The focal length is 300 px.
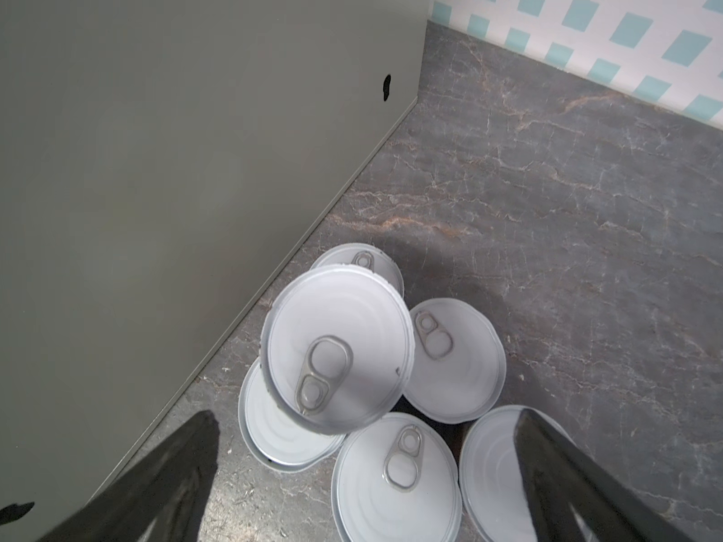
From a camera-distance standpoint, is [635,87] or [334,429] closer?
[334,429]

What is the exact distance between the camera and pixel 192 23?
126 mm

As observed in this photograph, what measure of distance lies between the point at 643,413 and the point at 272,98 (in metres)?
0.349

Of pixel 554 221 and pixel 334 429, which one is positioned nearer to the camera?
pixel 334 429

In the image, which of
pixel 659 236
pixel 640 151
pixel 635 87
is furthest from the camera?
pixel 635 87

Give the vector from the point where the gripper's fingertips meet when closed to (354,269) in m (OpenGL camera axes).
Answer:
(-0.004, 0.048, -0.064)

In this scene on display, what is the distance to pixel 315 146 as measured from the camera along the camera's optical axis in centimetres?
24.1

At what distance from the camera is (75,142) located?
0.115m

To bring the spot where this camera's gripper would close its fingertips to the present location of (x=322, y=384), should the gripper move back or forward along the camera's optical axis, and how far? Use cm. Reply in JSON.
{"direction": "forward", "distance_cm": 4.7}

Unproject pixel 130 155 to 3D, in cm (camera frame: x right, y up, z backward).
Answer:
(-10.2, 4.8, -13.4)

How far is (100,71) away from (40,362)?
129mm

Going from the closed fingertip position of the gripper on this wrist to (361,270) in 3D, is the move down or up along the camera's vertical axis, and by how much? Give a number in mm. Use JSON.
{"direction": "up", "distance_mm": 47}

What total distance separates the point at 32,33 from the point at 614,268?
1.299 feet

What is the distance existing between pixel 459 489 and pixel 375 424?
5.8cm

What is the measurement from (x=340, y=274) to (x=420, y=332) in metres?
0.082

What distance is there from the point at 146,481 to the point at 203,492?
0.024m

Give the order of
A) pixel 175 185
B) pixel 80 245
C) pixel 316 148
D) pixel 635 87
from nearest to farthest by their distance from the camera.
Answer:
pixel 80 245 < pixel 175 185 < pixel 316 148 < pixel 635 87

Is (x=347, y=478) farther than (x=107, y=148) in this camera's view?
Yes

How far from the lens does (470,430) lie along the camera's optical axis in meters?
0.187

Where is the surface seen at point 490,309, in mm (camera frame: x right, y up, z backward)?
(117, -32, -275)

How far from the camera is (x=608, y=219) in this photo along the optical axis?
301 mm

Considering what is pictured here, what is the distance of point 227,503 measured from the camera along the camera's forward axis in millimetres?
233

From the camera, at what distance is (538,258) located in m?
0.290

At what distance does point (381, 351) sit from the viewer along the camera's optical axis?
0.481 feet

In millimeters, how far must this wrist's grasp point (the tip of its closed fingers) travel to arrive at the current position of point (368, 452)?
105

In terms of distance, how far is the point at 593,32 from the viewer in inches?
14.38

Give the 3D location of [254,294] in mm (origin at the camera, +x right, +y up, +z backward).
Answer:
(-96, -19, -276)
